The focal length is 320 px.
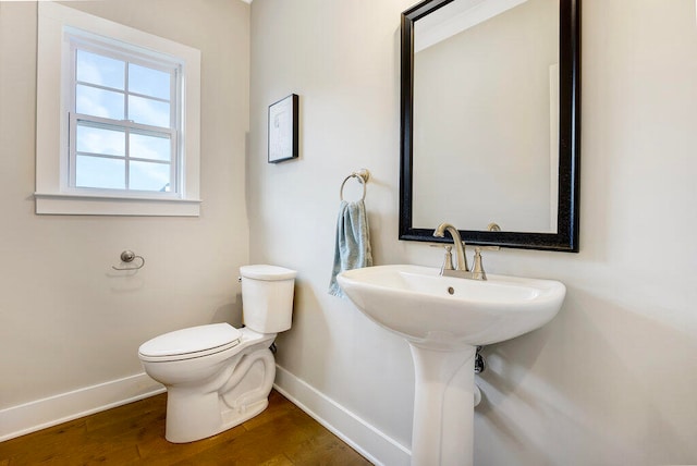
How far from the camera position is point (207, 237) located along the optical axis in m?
2.17

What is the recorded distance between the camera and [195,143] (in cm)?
209

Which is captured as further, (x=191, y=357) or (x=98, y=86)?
(x=98, y=86)

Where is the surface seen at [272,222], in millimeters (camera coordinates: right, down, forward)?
(-490, -67, 2088)

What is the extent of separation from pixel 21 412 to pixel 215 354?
103 centimetres

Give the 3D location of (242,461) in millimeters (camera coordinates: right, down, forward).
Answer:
(-467, 1004, 1420)

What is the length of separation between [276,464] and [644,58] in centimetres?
187

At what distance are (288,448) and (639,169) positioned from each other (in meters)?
1.69

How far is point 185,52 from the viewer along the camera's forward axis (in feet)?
6.71

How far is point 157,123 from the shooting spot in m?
2.04

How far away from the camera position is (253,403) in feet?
5.92

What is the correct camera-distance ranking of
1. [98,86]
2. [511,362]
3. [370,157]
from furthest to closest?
[98,86] → [370,157] → [511,362]

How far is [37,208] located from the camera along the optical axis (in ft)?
5.32

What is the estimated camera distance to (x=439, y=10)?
47.3 inches

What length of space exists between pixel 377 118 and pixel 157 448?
181cm

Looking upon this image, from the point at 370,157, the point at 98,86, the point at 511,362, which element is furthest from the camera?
the point at 98,86

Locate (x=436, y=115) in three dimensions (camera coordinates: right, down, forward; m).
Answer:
(0.34, -0.45, 1.24)

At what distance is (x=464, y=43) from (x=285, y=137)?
3.55ft

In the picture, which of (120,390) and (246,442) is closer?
(246,442)

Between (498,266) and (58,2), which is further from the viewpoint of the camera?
(58,2)

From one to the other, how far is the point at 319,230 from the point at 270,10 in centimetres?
152

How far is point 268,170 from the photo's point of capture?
2.12 m

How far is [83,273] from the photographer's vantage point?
5.74 ft
